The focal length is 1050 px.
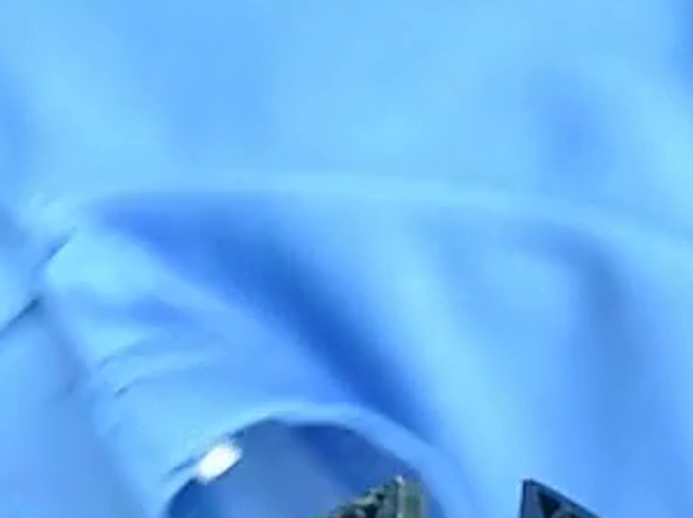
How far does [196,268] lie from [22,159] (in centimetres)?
2.8

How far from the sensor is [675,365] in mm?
148

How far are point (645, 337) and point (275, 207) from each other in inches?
2.21

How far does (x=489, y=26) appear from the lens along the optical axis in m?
0.15

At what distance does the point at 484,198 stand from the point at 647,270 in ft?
0.08

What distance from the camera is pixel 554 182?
14.9 cm

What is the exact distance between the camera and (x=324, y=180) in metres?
0.15

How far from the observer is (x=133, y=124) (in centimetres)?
15.6

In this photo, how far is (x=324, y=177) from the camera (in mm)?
151

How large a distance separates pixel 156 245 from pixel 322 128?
0.03 metres

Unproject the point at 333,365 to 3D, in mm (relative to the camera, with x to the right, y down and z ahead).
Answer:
(-2, 15, 152)

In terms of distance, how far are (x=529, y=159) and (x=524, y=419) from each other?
0.04 metres

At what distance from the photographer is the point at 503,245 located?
15.0cm

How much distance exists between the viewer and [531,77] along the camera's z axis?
0.493 feet

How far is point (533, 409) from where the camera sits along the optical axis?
15.2 cm

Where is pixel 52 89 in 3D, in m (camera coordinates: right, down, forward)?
(-0.040, -0.023, 0.158)

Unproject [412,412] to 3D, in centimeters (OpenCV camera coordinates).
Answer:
(0.9, 2.2, 15.1)

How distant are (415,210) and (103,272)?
0.04m
